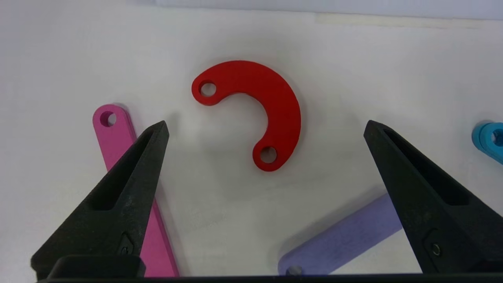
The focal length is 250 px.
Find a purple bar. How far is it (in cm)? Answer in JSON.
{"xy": [358, 232], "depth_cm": 13.6}
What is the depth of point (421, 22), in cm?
16.0
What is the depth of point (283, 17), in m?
0.16
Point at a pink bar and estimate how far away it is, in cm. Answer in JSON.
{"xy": [116, 136], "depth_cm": 14.0}
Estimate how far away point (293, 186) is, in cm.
14.6
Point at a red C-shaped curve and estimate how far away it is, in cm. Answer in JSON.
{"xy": [245, 77], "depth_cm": 14.3}
